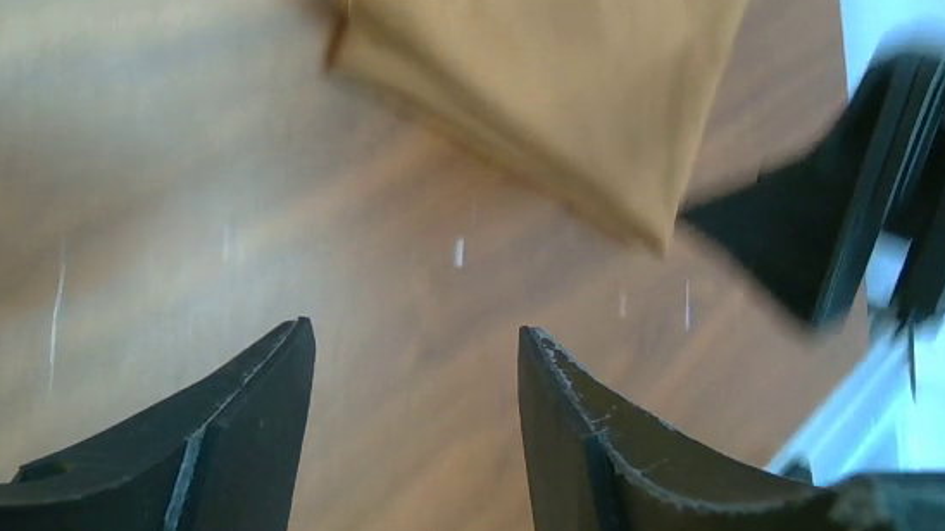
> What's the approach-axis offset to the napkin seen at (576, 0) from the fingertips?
222 millimetres or so.
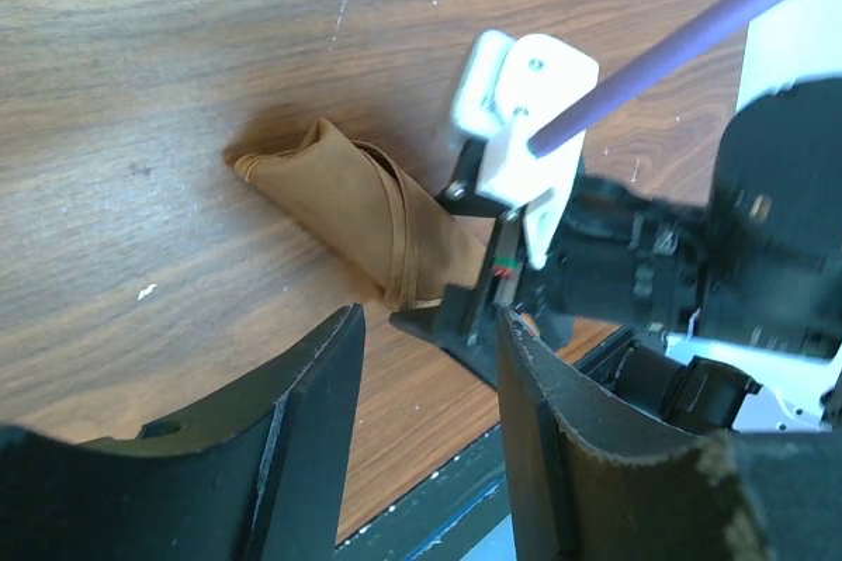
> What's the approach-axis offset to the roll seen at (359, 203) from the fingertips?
107 millimetres or so.
